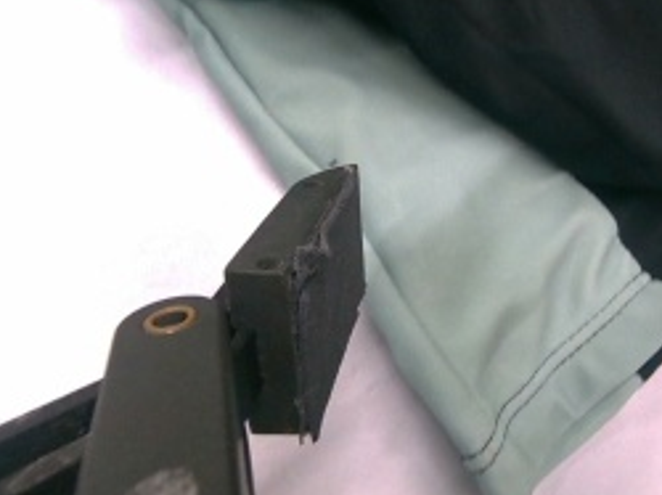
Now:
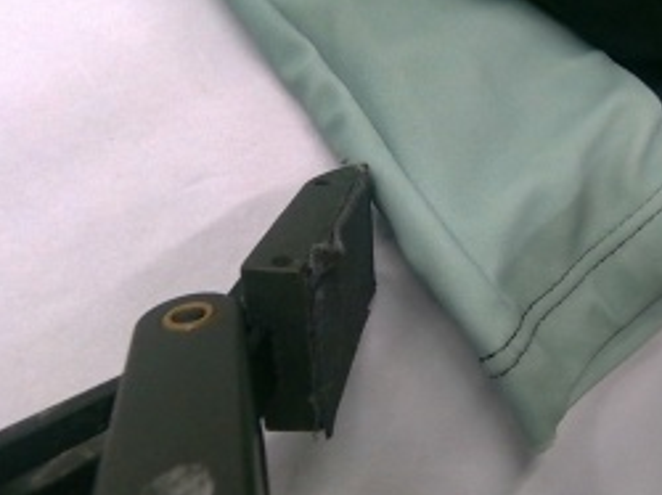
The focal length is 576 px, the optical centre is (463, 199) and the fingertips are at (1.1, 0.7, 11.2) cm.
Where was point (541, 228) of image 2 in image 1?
[513, 338]
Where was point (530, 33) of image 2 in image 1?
[510, 159]
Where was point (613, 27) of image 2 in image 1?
[577, 158]
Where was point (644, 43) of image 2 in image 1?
[603, 173]
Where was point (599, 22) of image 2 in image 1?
[567, 153]
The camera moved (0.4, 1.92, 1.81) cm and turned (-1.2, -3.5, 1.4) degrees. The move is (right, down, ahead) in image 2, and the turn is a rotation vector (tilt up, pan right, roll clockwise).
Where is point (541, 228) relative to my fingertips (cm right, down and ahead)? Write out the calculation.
Match in image 1: (513, 338)
Lens distortion: small
With the camera's turn undone = (513, 338) rotated by (1.2, 3.5, -1.4) degrees = (552, 325)
Disparity in y = 325 - 228 = 97 px
Pixels from centre = 325 - 199 = 126 px
Depth = (focal length * move down - pixels from centre * move ahead) / disparity = (576 * 1.92 - 126 * 1.81) / 97 = (1105.92 - 228.06) / 97 = 877.86 / 97 = 9.1 cm
Right of the camera = (x - centre x) * depth / focal length = (541 - 463) * 9.1 / 576 = 1.2 cm
Down from the camera = (y - centre y) * depth / focal length = (228 - 199) * 9.1 / 576 = 0.5 cm
From the fingertips = (right, down, depth) - fingertips = (1.2, 0.5, 9.1) - (1.1, 0.7, 11.2) = (0.1, -0.2, -2.1) cm
Between the fingers? yes
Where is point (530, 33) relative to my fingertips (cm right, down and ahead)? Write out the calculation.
Match in image 1: (510, 159)
Lens distortion: small
With the camera's turn undone = (510, 159) rotated by (1.2, 3.5, -1.4) degrees = (545, 145)
Disparity in y = 145 - 33 = 112 px
Pixels from centre = 145 - 199 = -54 px
Depth = (focal length * move down - pixels from centre * move ahead) / disparity = (576 * 1.92 - (-54) * 1.81) / 112 = (1105.92 - (-97.74)) / 112 = 1203.66 / 112 = 10.7 cm
Right of the camera = (x - centre x) * depth / focal length = (530 - 463) * 10.7 / 576 = 1.2 cm
Down from the camera = (y - centre y) * depth / focal length = (33 - 199) * 10.7 / 576 = -3.1 cm
From the fingertips = (right, down, depth) - fingertips = (1.2, -3.1, 10.7) - (1.1, 0.7, 11.2) = (0.1, -3.8, -0.5) cm
Between the fingers? no
